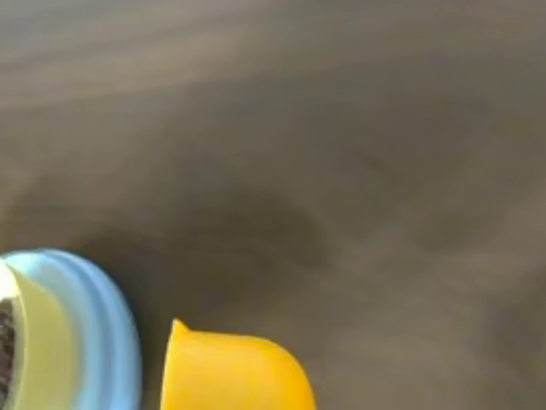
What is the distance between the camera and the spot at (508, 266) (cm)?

Roughly 26.2 centimetres

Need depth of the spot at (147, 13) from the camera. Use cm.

Roughly 42.0 centimetres

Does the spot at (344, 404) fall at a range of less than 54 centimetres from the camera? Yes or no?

Yes

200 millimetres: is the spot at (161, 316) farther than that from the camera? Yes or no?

Yes

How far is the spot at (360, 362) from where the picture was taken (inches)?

Roughly 11.0 inches

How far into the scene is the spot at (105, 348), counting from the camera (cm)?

Roughly 31.6 centimetres

